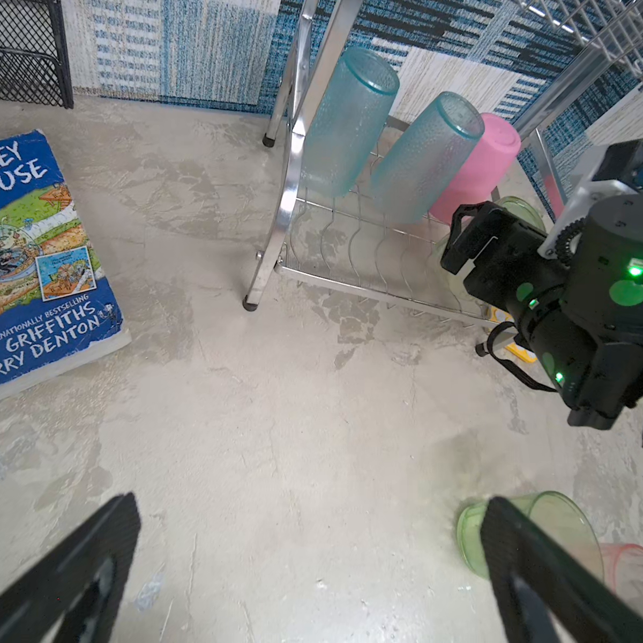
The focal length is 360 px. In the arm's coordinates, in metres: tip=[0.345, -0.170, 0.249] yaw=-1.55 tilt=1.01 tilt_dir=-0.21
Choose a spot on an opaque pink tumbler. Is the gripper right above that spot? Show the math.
Opaque pink tumbler: at (492, 157)
Going straight down, the gripper lands at: (202, 522)
Offset right in the image ~ 0.242 m
Offset up in the image ~ 0.320 m
Image right, in the arm's axes = (cos(yaw), sin(yaw)) = (cos(-1.55), sin(-1.55)) = (0.021, -1.000)
Image up, in the arm's axes = (-sin(yaw), cos(yaw)) = (1.000, 0.021)
Move = offset right * image right + offset up * image up = 0.242 * (0.021, -1.000) + 0.320 * (1.000, 0.021) = (0.325, -0.235) m
Target = tip + move = (0.345, -0.170) + (0.325, -0.235) = (0.670, -0.405) m
Distance to move = sqrt(0.325**2 + (-0.235)**2) = 0.401 m
Lined up (within 0.02 m)? 0.401 >= 0.02, so no
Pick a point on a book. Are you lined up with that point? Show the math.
Book: at (6, 306)
Going straight down, the gripper lands at: (202, 522)
Offset right in the image ~ -0.165 m
Offset up in the image ~ 0.133 m
Image right, in the arm's axes = (cos(yaw), sin(yaw)) = (cos(-1.55), sin(-1.55)) = (0.021, -1.000)
Image up, in the arm's axes = (-sin(yaw), cos(yaw)) = (1.000, 0.021)
Move = offset right * image right + offset up * image up = -0.165 * (0.021, -1.000) + 0.133 * (1.000, 0.021) = (0.130, 0.168) m
Target = tip + move = (0.345, -0.170) + (0.130, 0.168) = (0.475, -0.002) m
Distance to move = sqrt(0.130**2 + 0.168**2) = 0.212 m
Lined up (within 0.02 m)? 0.212 >= 0.02, so no
